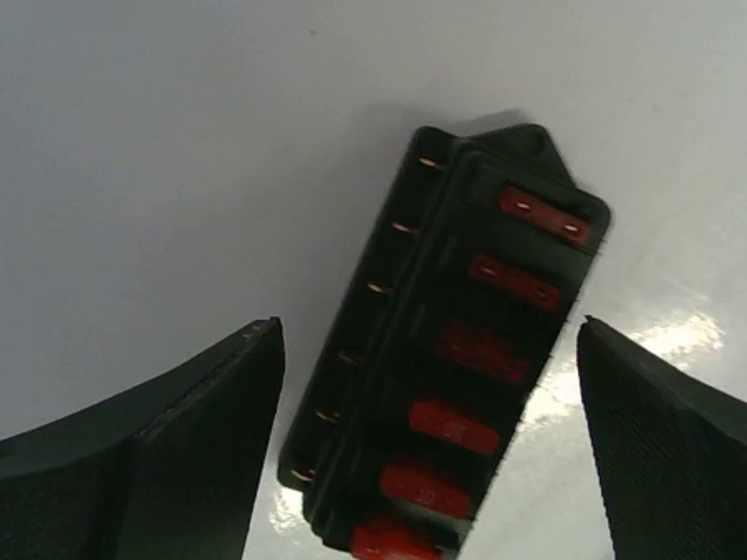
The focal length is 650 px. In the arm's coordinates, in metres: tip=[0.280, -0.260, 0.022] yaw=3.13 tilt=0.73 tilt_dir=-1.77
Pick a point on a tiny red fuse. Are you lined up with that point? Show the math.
Tiny red fuse: pixel (408, 479)
Where the gripper would land if lowered straight down: (402, 327)
Offset right in the image ≈ 0.000 m
Offset up in the image ≈ -0.031 m
Image right, in the arm's axes = (cos(yaw), sin(yaw)) = (cos(3.13), sin(3.13)) = (-1.000, 0.012)
Image up, in the arm's axes = (-sin(yaw), cos(yaw)) = (-0.012, -1.000)
Move = offset right × image right + offset up × image up = 0.000 × (-1.000, 0.012) + (-0.031) × (-0.012, -1.000) = (0.000, 0.031) m
Target = tip + move = (0.280, -0.260) + (0.000, 0.031) = (0.280, -0.229) m
Distance to move = √(0.000² + 0.031²) = 0.031 m
Lined up (within 0.02 m)? 0.031 ≥ 0.02, so no
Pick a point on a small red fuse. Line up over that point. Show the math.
Small red fuse: pixel (519, 204)
Where the gripper would land if lowered straight down: (402, 327)
Offset right in the image ≈ 0.024 m
Offset up in the image ≈ 0.029 m
Image right, in the arm's axes = (cos(yaw), sin(yaw)) = (cos(3.13), sin(3.13)) = (-1.000, 0.012)
Image up, in the arm's axes = (-sin(yaw), cos(yaw)) = (-0.012, -1.000)
Move = offset right × image right + offset up × image up = 0.024 × (-1.000, 0.012) + 0.029 × (-0.012, -1.000) = (-0.024, -0.029) m
Target = tip + move = (0.280, -0.260) + (-0.024, -0.029) = (0.256, -0.289) m
Distance to move = √((-0.024)² + (-0.029)²) = 0.038 m
Lined up before moving (within 0.02 m)? 0.038 ≥ 0.02, so no
